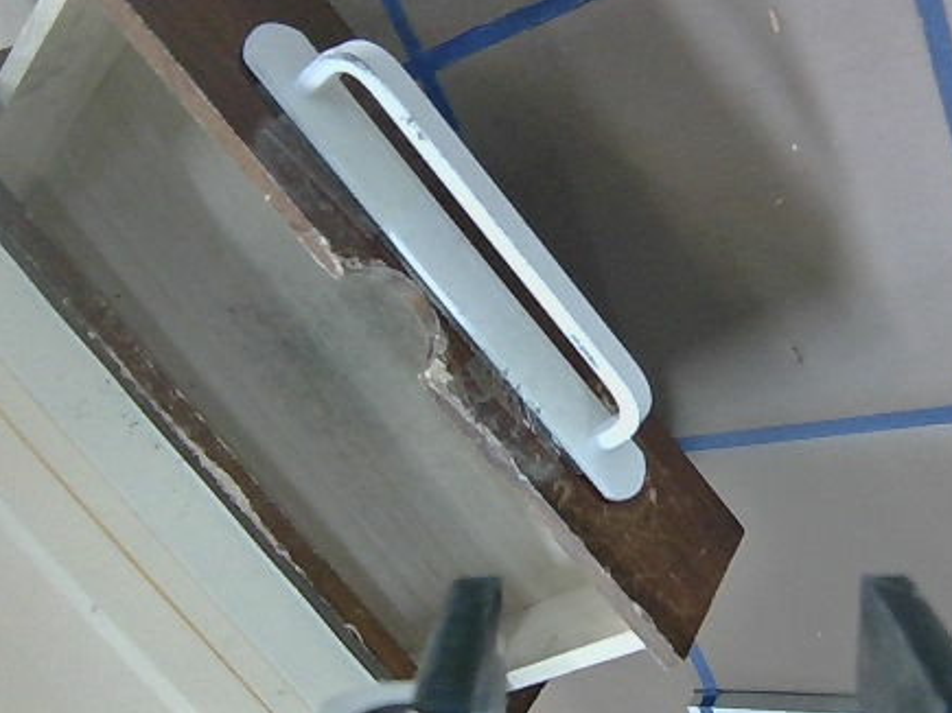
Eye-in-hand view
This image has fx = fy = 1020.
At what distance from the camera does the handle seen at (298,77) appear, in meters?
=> Somewhere near 0.329 m.
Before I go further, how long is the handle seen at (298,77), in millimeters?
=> I'd put the handle seen at (298,77) at 191 mm.
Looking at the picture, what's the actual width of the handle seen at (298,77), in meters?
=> Probably around 0.039 m.
